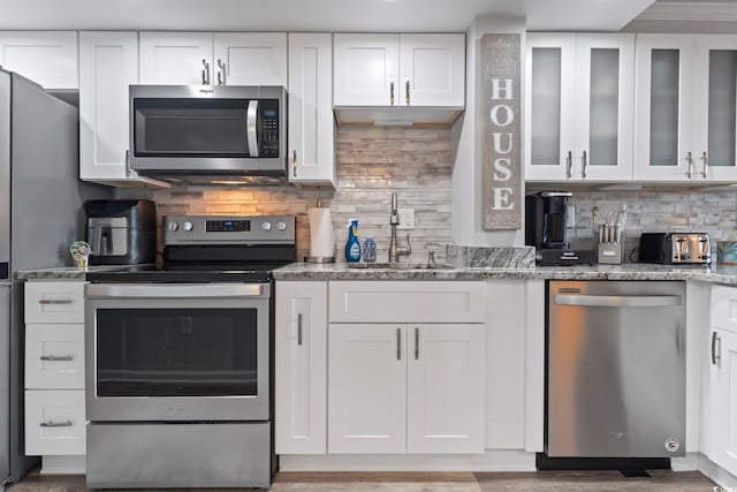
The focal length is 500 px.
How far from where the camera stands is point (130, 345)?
7.06ft

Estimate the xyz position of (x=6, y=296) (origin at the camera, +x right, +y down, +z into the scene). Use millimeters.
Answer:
(-1522, 213, 2121)

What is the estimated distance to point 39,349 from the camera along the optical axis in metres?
2.19

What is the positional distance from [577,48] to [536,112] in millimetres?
386

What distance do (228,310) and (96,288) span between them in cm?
56

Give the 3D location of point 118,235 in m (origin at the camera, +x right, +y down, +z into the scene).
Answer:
(-1.31, -0.05, 2.63)

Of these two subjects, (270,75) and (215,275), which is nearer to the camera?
(215,275)

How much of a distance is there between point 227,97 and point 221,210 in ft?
2.41

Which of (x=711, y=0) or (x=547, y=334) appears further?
(x=711, y=0)

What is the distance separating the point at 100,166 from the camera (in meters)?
2.57

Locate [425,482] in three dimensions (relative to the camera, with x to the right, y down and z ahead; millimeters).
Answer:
(248, 1027, 2195)

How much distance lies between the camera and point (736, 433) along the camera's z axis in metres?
2.02

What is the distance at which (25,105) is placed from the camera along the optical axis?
7.20 feet

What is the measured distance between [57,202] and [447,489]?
224 centimetres

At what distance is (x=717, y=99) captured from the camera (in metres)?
2.63

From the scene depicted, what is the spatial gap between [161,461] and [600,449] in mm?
1892

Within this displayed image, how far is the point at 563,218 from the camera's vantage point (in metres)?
2.60

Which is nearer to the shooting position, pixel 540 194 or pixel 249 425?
pixel 249 425

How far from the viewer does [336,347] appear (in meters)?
2.21

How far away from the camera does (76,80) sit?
257 centimetres

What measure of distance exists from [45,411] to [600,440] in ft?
7.98
